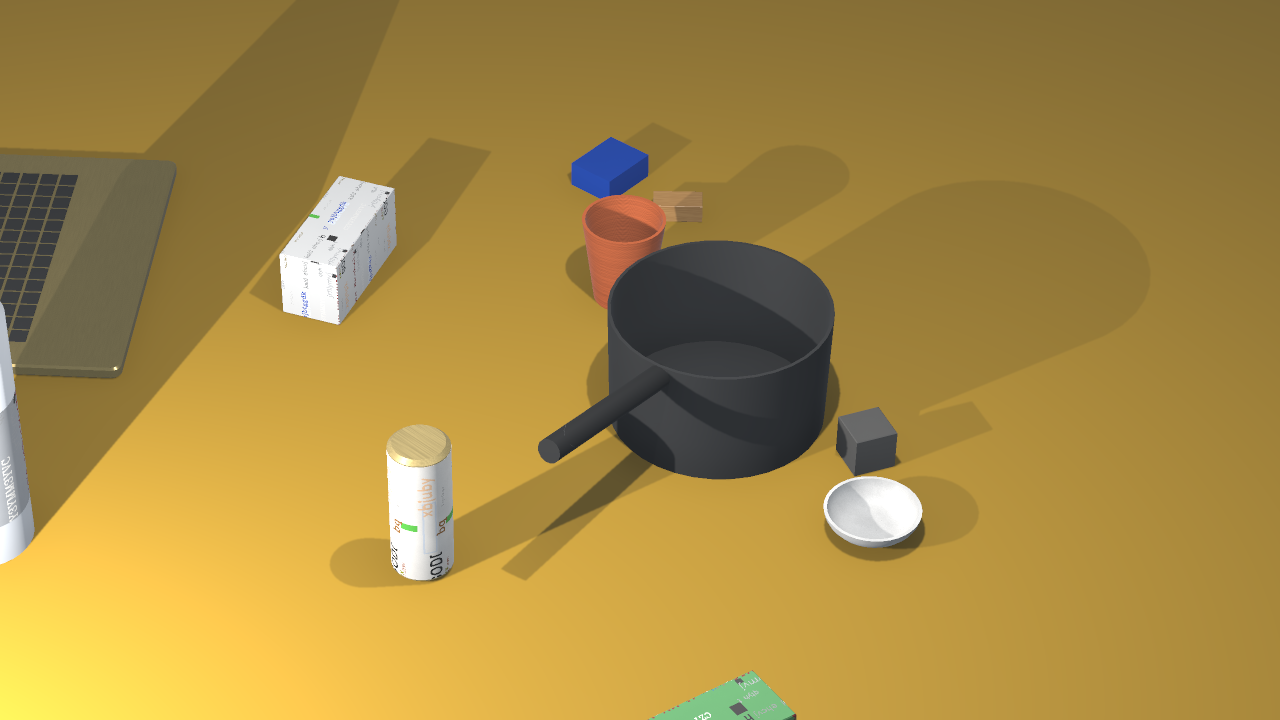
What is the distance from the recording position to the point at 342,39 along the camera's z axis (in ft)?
10.728

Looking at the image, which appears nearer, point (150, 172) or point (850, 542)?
point (850, 542)

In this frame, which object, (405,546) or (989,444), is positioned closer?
(405,546)

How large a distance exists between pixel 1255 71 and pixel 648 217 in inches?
29.23

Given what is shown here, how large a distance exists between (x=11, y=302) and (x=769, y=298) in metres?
0.703

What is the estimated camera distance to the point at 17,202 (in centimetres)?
301.0

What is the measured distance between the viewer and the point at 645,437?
272.9 cm

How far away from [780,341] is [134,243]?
62.7 centimetres

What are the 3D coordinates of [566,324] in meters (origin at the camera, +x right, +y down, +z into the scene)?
(-0.068, -0.033, 2.896)

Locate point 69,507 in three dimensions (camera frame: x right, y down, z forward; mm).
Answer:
(-492, 127, 2683)

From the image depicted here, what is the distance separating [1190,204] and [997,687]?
723 mm

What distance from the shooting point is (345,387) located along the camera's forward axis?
9.246 feet

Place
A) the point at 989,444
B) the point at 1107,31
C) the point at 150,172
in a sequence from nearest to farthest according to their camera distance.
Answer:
the point at 989,444 < the point at 150,172 < the point at 1107,31

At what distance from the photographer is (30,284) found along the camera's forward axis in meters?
2.908

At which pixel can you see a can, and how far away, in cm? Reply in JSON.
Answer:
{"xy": [420, 502], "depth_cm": 255.8}

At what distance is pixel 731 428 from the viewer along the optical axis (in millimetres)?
2690

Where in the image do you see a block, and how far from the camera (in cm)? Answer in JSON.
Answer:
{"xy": [610, 169], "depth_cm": 304.9}

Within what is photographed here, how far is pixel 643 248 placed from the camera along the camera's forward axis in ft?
9.378

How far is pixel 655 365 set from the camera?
266.8 centimetres
